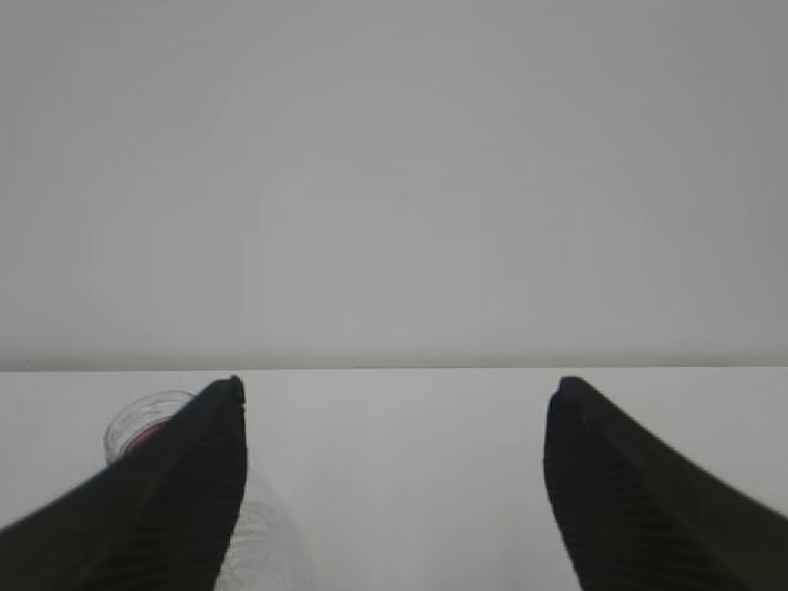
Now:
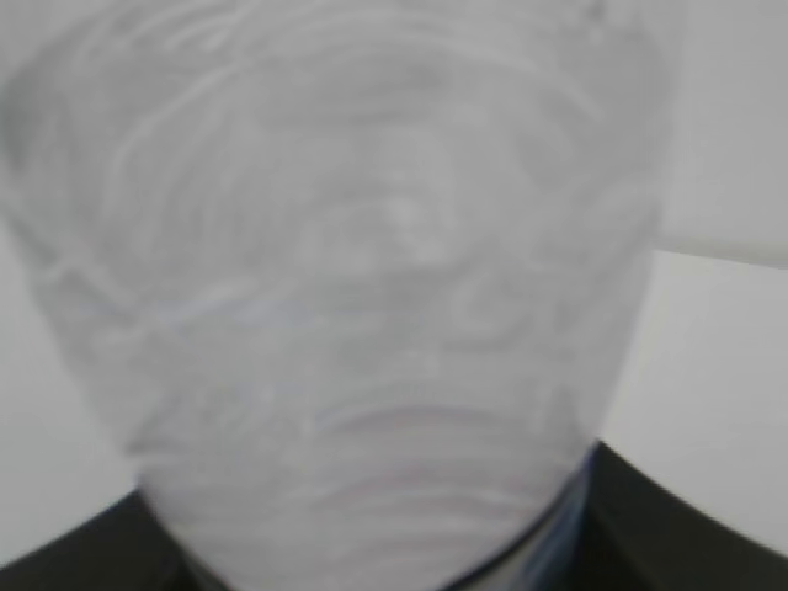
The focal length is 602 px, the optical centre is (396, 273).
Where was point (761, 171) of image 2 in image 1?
[547, 301]
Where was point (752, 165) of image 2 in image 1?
[540, 298]
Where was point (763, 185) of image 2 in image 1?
[551, 309]
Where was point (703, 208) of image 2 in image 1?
[518, 328]
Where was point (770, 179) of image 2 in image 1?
[554, 305]
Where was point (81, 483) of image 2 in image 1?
out of view
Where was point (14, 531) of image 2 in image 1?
out of view
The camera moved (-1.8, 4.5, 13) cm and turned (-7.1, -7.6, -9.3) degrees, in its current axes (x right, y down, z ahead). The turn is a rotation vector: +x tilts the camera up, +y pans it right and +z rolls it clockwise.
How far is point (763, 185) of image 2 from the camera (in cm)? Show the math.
Same point in image 1: (551, 309)
Lens distortion: small
Without the rotation = (551, 309) rotated by (7.1, 7.6, 9.3) degrees = (637, 267)
Parallax in x = 637 - 763 = -126 px
Pixels from centre = 637 - 396 = 241 px
Depth = (focal length * move right - pixels from centre * move ahead) / parallax = (602 * (-1.8) - 241 * 13) / (-126) = (-1083.6 - 3133) / (-126) = -4216.6 / (-126) = 33.5 cm
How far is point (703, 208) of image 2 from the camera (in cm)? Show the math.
Same point in image 1: (518, 328)
Lens distortion: small
Without the rotation = (518, 328) rotated by (7.1, 7.6, 9.3) degrees = (598, 280)
Parallax in x = 598 - 703 = -105 px
Pixels from centre = 598 - 396 = 202 px
Depth = (focal length * move right - pixels from centre * move ahead) / parallax = (602 * (-1.8) - 202 * 13) / (-105) = (-1083.6 - 2626) / (-105) = -3709.6 / (-105) = 35.3 cm
